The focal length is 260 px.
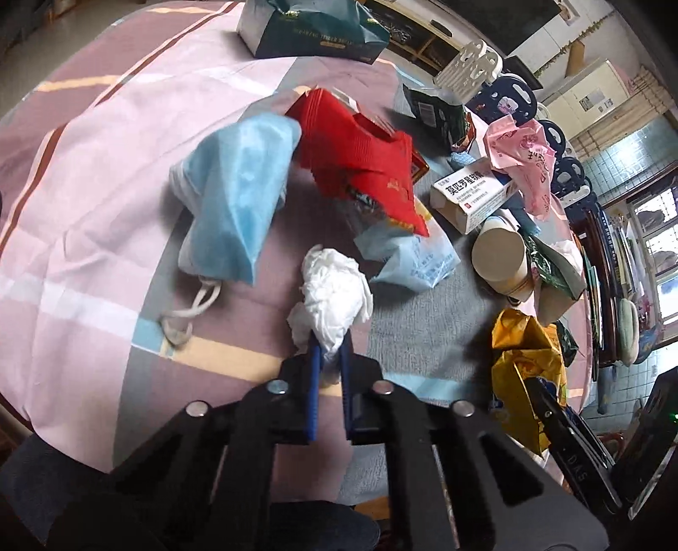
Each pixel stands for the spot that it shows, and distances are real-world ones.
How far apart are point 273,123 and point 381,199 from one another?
57 mm

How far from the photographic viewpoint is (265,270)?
0.443 feet

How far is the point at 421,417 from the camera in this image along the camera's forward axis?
0.064 metres

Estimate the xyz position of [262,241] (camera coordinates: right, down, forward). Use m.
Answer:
(-0.025, -0.012, 0.097)

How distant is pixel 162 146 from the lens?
12.5 cm

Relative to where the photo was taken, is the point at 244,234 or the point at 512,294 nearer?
the point at 244,234

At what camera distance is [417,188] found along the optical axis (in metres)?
0.206

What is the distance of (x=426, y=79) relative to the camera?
1496 millimetres

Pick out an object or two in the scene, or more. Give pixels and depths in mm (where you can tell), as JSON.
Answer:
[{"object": "striped cloth", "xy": [85, 140]}, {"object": "crumpled white tissue", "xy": [335, 293], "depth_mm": 112}, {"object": "blue face mask", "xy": [237, 191], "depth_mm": 86}]

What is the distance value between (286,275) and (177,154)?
98 millimetres

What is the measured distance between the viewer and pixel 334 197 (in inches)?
5.24

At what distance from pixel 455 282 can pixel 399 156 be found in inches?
4.52

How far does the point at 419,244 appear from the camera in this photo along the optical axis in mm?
139

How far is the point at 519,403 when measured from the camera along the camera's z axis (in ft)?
0.430

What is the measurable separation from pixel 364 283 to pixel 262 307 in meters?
0.052

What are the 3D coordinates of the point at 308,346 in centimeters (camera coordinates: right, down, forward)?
(-0.8, 3.1, 10.6)

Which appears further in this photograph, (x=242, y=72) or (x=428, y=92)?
(x=428, y=92)
